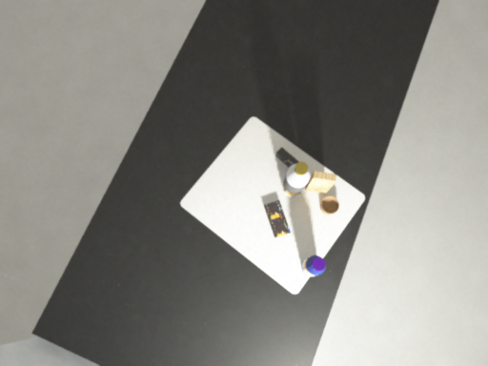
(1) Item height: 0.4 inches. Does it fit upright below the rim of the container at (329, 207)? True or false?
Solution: true
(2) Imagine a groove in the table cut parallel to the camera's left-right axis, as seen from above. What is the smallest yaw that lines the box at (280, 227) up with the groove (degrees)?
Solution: 72 degrees
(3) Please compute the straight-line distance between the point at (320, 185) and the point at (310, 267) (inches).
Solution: 8.0 inches
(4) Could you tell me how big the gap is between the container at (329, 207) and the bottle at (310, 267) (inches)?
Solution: 4.6 inches
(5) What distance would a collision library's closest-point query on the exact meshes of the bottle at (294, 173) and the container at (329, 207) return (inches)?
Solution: 2.2 inches
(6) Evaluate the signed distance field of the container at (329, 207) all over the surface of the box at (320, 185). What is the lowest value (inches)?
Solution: 0.4 inches
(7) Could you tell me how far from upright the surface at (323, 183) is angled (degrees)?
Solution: 2 degrees
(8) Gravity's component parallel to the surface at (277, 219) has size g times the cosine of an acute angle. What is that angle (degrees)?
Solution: 90 degrees
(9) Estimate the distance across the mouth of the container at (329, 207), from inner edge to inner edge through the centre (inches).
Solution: 1.7 inches
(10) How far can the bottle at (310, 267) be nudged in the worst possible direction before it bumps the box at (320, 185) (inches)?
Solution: 6.7 inches
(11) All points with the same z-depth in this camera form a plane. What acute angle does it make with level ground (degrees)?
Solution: 15 degrees
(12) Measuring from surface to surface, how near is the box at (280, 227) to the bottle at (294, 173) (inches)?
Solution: 1.0 inches
